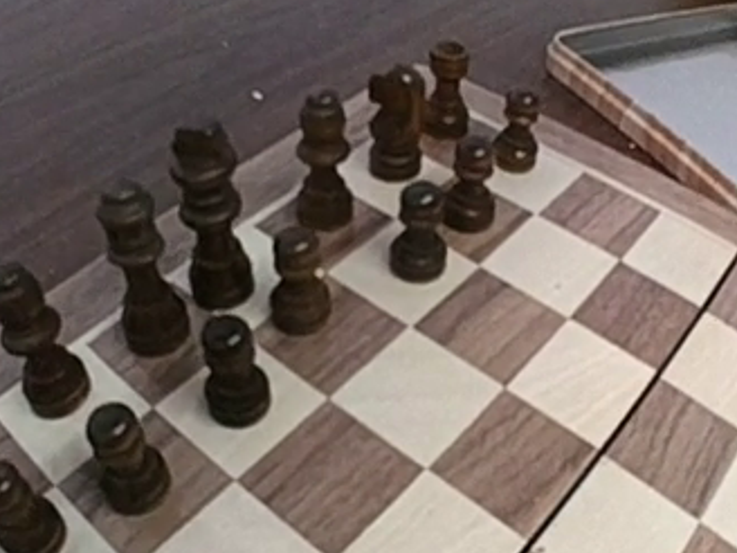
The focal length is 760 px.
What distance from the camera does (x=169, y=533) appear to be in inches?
5.99

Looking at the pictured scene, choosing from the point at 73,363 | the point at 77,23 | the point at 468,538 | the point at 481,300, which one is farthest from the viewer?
the point at 77,23

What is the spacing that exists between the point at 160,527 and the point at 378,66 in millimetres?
245

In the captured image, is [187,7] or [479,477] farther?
[187,7]

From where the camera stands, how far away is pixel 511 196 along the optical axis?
0.766 feet

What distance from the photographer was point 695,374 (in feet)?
0.605

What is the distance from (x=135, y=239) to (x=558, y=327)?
10.9cm

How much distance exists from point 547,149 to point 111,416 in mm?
172

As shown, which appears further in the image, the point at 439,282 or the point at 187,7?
the point at 187,7

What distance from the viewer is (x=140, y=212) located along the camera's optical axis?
0.533ft

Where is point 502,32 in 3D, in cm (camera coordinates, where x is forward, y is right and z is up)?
(36.9, 6.8, 12.4)

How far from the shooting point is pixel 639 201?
0.767ft

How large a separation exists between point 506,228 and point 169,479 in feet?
0.399

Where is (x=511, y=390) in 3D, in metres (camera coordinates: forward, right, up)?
(0.180, 0.035, -0.027)

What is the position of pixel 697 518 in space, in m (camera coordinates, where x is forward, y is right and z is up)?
(0.155, 0.075, -0.053)

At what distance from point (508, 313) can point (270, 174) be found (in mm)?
91

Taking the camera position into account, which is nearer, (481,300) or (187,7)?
(481,300)

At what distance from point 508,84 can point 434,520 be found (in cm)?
22.9

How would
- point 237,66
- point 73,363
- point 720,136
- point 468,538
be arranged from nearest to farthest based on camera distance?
point 468,538
point 73,363
point 720,136
point 237,66

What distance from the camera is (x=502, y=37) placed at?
14.36 inches

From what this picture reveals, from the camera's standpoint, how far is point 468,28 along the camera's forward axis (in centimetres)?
37.1

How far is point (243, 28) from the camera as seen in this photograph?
368 millimetres

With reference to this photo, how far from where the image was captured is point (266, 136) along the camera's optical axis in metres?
0.298
